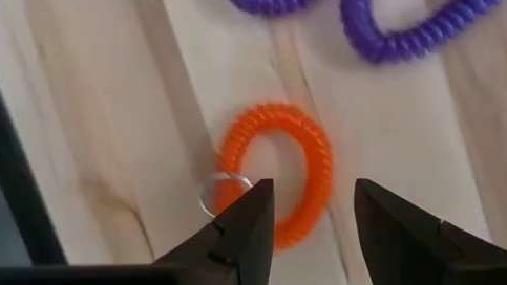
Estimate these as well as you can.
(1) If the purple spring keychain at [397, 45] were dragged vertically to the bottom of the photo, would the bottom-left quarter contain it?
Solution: no
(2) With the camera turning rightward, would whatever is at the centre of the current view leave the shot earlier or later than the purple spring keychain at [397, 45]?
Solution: earlier
